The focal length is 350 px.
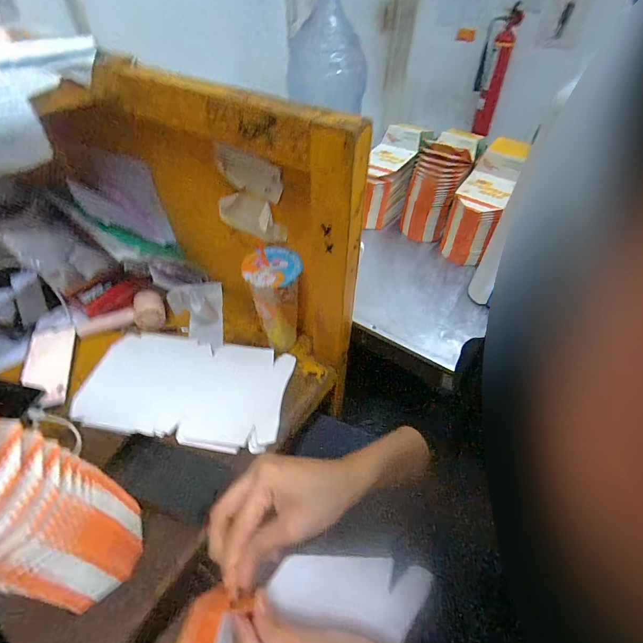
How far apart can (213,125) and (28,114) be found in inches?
7.39

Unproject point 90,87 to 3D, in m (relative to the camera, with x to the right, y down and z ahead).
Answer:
(-0.295, -0.300, 0.441)

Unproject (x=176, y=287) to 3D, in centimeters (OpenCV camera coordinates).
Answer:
(-26.9, -6.2, 63.9)

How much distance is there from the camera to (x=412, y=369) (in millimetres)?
637

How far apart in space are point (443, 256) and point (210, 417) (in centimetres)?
64.6

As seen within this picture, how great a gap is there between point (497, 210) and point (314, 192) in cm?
48.8

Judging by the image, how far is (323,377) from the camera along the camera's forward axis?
0.589 meters

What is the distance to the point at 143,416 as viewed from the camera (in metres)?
0.523

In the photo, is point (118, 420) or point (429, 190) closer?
point (118, 420)

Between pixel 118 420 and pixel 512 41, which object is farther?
pixel 512 41

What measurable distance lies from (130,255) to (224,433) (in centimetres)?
33.0

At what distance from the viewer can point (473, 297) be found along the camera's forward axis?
72.5 centimetres

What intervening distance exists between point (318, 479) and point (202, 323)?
456mm

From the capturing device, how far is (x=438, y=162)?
2.513 ft

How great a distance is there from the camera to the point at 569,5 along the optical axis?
1921 millimetres

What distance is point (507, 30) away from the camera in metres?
1.812

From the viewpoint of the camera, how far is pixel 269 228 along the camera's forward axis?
0.519m

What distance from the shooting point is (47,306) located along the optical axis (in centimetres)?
64.4

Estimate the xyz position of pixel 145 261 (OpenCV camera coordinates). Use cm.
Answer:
(-30.5, -10.4, 59.7)

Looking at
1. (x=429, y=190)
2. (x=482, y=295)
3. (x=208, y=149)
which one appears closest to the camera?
(x=208, y=149)

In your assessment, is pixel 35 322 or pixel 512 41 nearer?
pixel 35 322

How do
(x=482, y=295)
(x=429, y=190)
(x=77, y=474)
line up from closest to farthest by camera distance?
(x=77, y=474)
(x=482, y=295)
(x=429, y=190)

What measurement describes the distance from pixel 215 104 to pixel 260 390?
40.0cm
